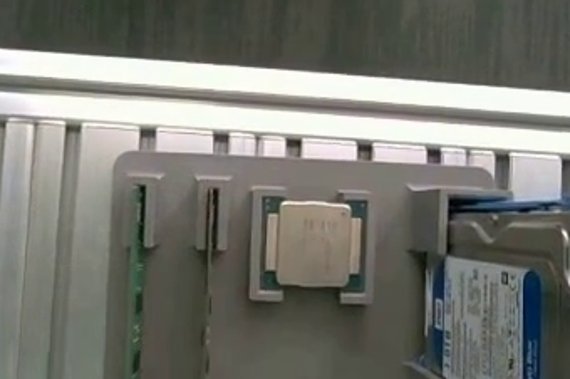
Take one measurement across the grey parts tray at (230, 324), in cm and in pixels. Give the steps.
True size ≈ 16.4 cm
Edge pixels: (108, 340), (416, 353)
Size in the image = sqrt((416 - 108)^2 + (353 - 340)^2) = 308 px
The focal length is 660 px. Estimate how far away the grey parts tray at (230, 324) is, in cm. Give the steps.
Distance = focal length * true size / size in the image = 660 * 16.4 / 308 = 35.1 cm
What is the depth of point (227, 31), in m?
1.220
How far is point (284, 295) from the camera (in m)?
0.349
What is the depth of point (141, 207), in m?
0.328
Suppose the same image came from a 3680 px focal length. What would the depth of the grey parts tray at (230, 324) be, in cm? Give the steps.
Distance = focal length * true size / size in the image = 3680 * 16.4 / 308 = 195.9 cm
